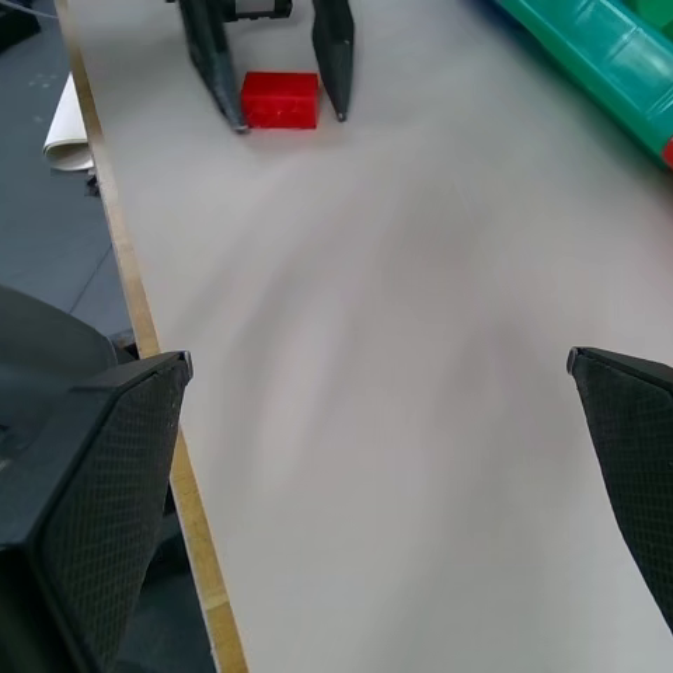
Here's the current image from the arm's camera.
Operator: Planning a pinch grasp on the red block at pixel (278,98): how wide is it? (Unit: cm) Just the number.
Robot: 3.2
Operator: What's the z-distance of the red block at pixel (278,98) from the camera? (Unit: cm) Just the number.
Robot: 23.2
